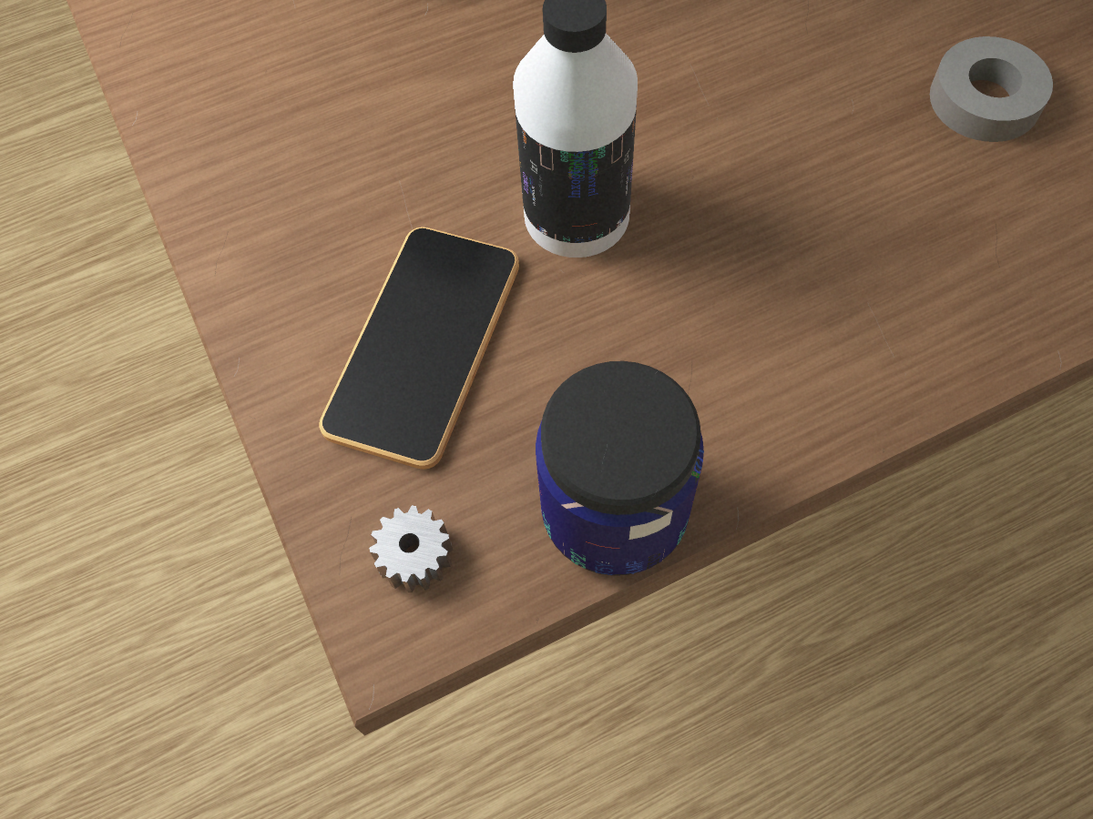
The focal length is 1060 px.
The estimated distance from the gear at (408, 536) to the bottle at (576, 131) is 21.9 cm.
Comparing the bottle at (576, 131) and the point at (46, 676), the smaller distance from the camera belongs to the bottle at (576, 131).
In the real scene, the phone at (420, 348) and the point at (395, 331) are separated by 1.8 cm, point to point.
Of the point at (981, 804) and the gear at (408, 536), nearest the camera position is the gear at (408, 536).
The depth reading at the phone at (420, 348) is 59.0 cm.
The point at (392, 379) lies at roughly 58.1 cm from the camera.
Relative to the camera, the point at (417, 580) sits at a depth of 53.1 cm.
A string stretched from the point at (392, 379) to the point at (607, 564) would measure 16.0 cm.
